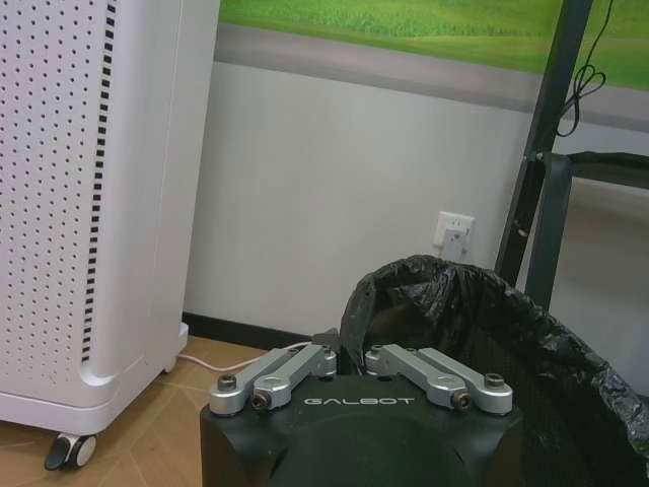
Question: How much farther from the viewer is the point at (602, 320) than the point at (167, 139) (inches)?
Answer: 14.7 inches

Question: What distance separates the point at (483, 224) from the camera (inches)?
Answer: 37.6 inches

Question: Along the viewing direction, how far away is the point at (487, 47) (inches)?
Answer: 35.0 inches

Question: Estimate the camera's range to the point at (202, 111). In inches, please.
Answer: 28.2 inches

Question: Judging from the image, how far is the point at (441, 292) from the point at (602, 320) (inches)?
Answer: 37.1 inches

